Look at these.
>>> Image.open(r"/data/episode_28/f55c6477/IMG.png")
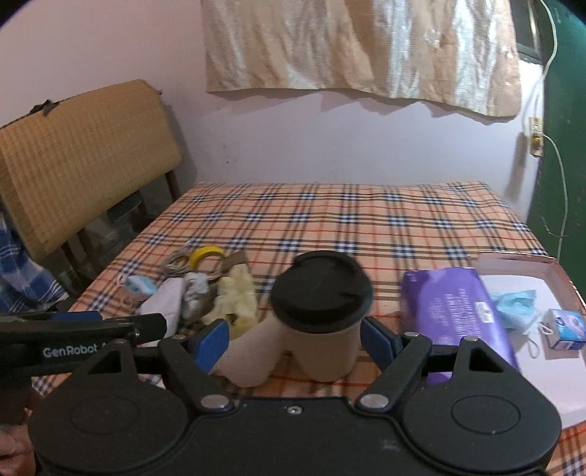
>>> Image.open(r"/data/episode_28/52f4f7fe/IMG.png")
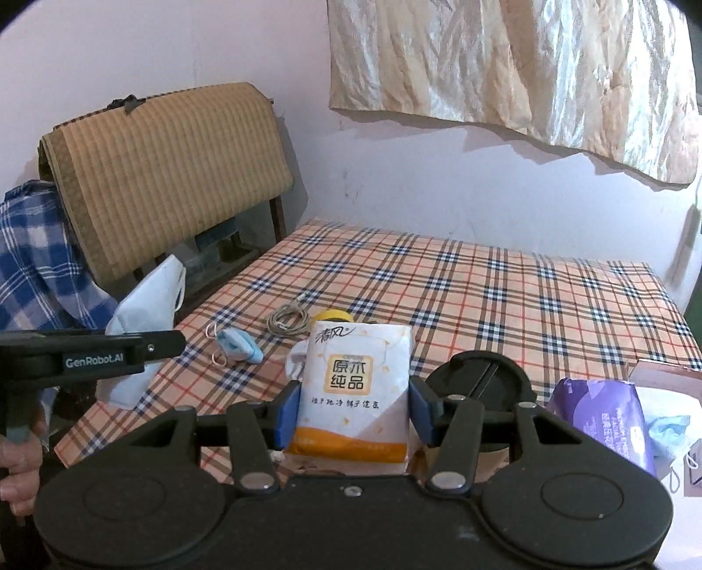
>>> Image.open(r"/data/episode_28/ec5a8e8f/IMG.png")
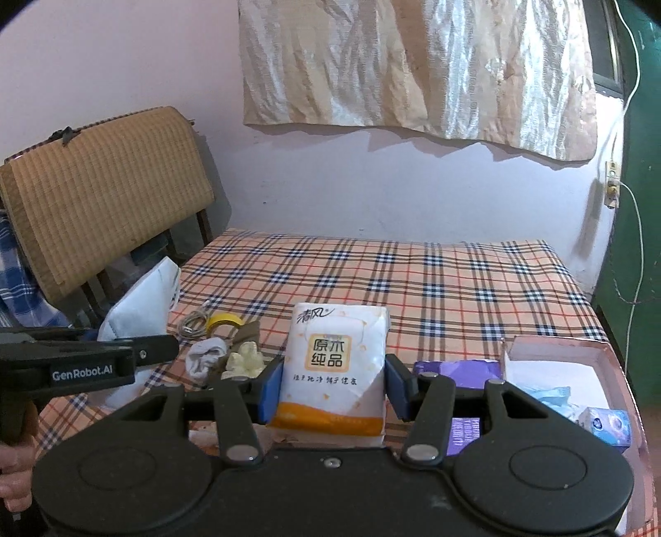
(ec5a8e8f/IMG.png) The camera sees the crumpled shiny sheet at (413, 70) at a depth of 79cm.
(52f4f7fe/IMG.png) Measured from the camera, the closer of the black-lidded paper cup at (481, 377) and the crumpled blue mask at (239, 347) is the black-lidded paper cup.
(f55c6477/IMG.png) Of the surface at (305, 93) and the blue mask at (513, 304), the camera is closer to the blue mask at (513, 304).
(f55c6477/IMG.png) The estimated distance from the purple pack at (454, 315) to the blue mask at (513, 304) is 11cm.
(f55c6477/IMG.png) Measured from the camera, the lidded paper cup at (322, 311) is 19cm away.
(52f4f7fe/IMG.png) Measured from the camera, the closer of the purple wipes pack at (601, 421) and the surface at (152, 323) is the surface at (152, 323).
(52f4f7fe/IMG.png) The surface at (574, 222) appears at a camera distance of 88cm.
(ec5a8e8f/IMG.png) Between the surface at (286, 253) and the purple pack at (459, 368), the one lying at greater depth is the surface at (286, 253).
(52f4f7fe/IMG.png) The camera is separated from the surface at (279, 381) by 40cm.
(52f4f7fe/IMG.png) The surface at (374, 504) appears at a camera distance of 5cm.
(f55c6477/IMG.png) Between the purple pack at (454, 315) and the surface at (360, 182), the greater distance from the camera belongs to the surface at (360, 182).
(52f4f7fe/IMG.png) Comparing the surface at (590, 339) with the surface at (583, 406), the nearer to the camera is the surface at (583, 406).
